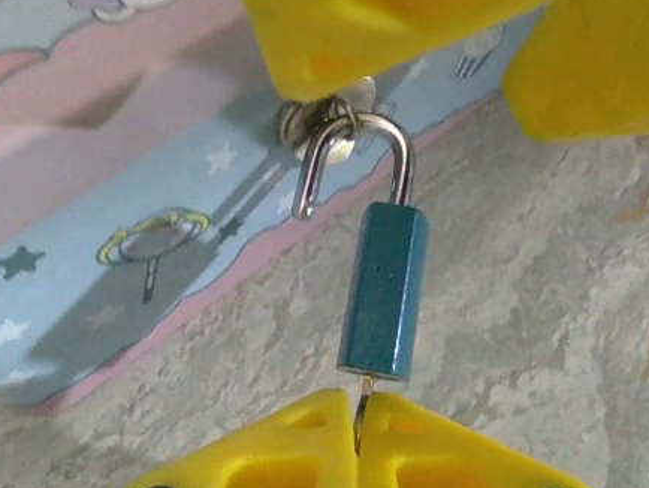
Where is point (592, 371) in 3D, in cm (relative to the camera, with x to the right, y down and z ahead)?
(6.0, 2.8, 13.1)

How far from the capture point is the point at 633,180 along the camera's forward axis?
0.506 feet

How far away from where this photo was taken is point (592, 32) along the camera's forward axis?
0.230ft

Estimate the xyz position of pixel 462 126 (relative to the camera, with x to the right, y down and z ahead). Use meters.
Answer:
(0.039, -0.033, 0.164)

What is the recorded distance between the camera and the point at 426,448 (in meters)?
0.074

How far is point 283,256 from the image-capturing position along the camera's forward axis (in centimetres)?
14.6

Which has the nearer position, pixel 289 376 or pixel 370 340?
pixel 370 340

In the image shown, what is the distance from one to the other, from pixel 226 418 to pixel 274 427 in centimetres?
5.2

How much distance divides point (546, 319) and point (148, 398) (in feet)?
0.301

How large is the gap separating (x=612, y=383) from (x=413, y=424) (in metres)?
0.071

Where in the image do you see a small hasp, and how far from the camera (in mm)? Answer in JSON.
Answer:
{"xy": [320, 124], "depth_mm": 101}

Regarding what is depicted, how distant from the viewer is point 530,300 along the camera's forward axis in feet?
0.456

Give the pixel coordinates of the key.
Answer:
(359, 398)

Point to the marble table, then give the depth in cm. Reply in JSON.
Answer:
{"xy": [612, 342], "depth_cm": 13.4}

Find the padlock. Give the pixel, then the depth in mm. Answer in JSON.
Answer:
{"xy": [383, 297], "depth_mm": 84}

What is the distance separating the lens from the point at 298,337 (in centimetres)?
13.6

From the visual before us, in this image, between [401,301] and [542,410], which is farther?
[542,410]

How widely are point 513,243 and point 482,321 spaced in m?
0.023

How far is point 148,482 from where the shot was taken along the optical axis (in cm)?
6.8

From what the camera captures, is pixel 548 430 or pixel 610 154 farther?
pixel 610 154

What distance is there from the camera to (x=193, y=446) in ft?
0.413
